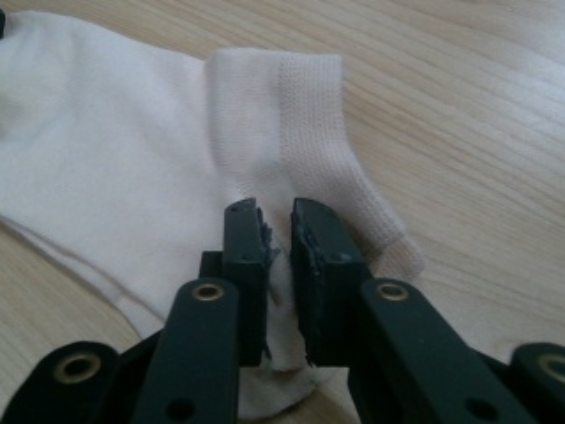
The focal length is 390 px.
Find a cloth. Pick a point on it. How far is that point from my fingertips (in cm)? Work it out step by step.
Where the fingertips would meet: pixel (275, 234), depth ≈ 11.2 cm
Cloth: pixel (140, 135), depth ≈ 12.1 cm
Forward = object depth − fingertip depth = 12.1 − 11.2 = 0.9 cm
Right of the fingertips ≈ -4.2 cm
Down from the fingertips ≈ -3.1 cm
Straight-line distance = √(forward² + right² + down²) = √(0.9² + (-4.2)² + (-3.1)²) = 5.3 cm
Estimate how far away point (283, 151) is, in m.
0.100
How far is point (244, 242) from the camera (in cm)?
8.0
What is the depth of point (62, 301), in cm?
11.3
